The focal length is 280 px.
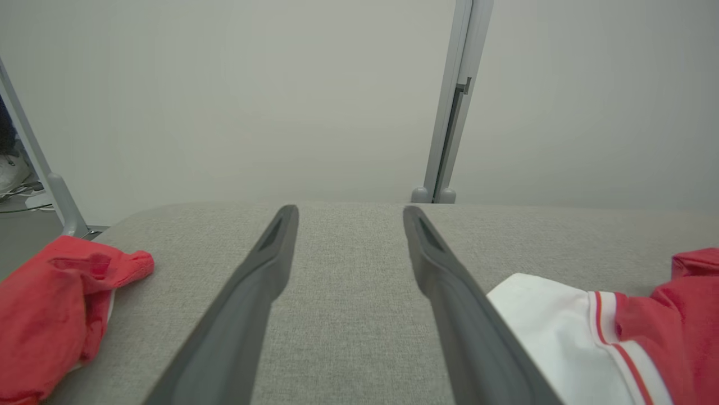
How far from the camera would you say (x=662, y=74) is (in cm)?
54.2

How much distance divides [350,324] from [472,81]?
550mm

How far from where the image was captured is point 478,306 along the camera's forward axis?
0.216 feet

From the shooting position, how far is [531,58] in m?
0.545

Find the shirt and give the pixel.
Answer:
[562,326]

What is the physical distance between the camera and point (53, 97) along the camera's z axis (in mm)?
609

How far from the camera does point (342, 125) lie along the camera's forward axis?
0.625 m

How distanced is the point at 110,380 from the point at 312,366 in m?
0.134

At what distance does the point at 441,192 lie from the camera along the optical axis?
2.328 ft

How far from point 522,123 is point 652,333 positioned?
542 millimetres

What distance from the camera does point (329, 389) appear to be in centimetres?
17.4

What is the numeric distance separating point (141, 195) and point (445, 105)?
82.0 centimetres

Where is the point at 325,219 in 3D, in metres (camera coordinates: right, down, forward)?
(-0.042, 0.031, 0.353)

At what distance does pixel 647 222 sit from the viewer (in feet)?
1.191

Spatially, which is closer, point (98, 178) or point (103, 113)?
point (103, 113)

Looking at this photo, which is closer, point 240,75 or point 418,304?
point 418,304

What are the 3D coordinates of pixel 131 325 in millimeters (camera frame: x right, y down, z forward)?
(-179, 103, 211)

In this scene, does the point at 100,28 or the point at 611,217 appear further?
the point at 100,28
